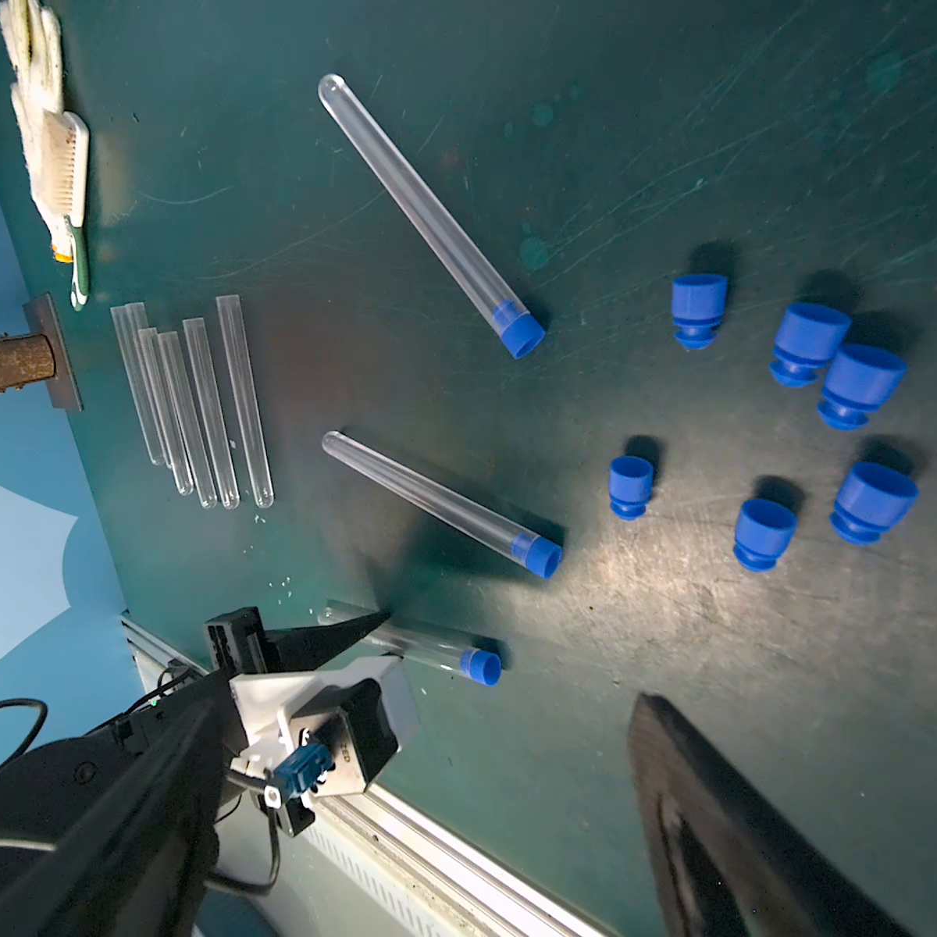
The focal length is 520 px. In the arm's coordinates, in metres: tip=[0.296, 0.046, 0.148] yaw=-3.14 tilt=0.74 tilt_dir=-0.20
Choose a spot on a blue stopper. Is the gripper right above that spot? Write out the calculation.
Blue stopper: pixel (876, 496)
Going straight down, the gripper lands at: (675, 486)
Error right in the image ≈ 0.055 m
Error up in the image ≈ 0.018 m
Image right, in the arm's axes = (cos(yaw), sin(yaw)) = (cos(-3.14), sin(-3.14)) = (-1.000, -0.002)
Image up, in the arm's axes = (-sin(yaw), cos(yaw)) = (0.002, -1.000)
Move = error right × image right + error up × image up = 0.055 × (-1.000, -0.002) + 0.018 × (0.002, -1.000) = (-0.055, -0.018) m
Target = tip + move = (0.296, 0.046) + (-0.055, -0.018) = (0.241, 0.028) m
Length of the move = √((-0.055)² + (-0.018)²) = 0.058 m
Lined up (within 0.02 m)? 0.058 ≥ 0.02, so no
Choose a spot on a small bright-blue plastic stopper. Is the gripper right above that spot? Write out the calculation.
Small bright-blue plastic stopper: pixel (767, 521)
Going straight down, the gripper lands at: (675, 486)
Error right in the image ≈ 0.032 m
Error up in the image ≈ 0.002 m
Image right, in the arm's axes = (cos(yaw), sin(yaw)) = (cos(-3.14), sin(-3.14)) = (-1.000, -0.002)
Image up, in the arm's axes = (-sin(yaw), cos(yaw)) = (0.002, -1.000)
Move = error right × image right + error up × image up = 0.032 × (-1.000, -0.002) + 0.002 × (0.002, -1.000) = (-0.032, -0.002) m
Target = tip + move = (0.296, 0.046) + (-0.032, -0.002) = (0.264, 0.044) m
Length of the move = √((-0.032)² + (-0.002)²) = 0.032 m
Lined up (within 0.02 m)? 0.032 ≥ 0.02, so no
